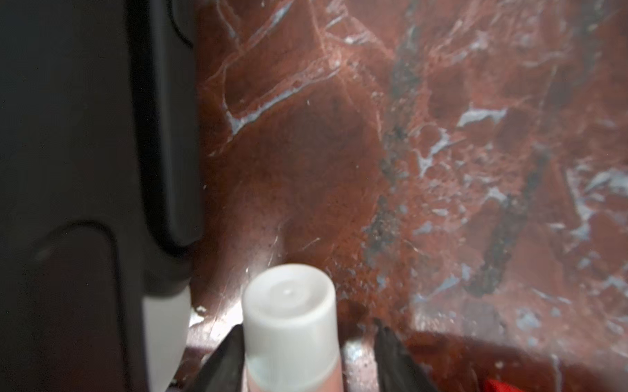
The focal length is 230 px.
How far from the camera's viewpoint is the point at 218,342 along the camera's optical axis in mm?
113

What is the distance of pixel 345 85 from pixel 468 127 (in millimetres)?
47

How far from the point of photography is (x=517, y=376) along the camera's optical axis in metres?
0.093

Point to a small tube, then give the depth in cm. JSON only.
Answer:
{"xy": [290, 327], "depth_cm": 7.3}

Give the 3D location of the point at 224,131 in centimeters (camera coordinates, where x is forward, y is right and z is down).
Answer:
(10.1, -3.9, -2.6)

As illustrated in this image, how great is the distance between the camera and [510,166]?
85mm

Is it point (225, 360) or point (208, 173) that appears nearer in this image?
point (225, 360)

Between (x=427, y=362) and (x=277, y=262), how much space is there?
7.4 centimetres

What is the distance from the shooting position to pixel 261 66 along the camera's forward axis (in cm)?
9.5

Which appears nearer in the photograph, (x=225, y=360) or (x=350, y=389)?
(x=225, y=360)

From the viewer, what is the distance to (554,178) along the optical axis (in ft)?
0.274

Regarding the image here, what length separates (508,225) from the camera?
87 mm

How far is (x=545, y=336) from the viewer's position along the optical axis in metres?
0.090

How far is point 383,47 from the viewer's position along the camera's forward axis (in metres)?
0.087

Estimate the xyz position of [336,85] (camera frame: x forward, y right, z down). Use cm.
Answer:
(9.1, 0.8, -4.0)

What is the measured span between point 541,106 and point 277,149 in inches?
3.68

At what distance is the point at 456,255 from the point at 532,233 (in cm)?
2.6
